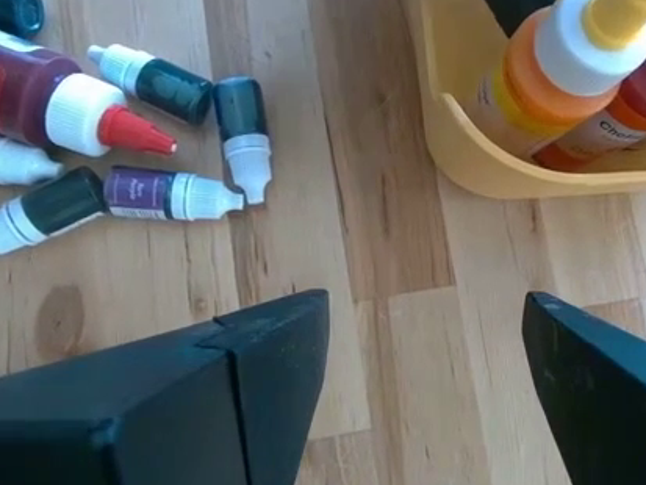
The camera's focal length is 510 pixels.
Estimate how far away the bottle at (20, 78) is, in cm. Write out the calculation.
Actual size: about 3.3 cm
Endpoints: (1, 131), (33, 43)
Size in the image = sqrt((33 - 1)^2 + (131 - 43)^2) = 94 px
Distance = focal length * actual size / size in the image = 510 * 3.3 / 94 = 17.9 cm
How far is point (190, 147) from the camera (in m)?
0.207
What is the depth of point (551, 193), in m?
0.176
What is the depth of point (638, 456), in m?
0.067
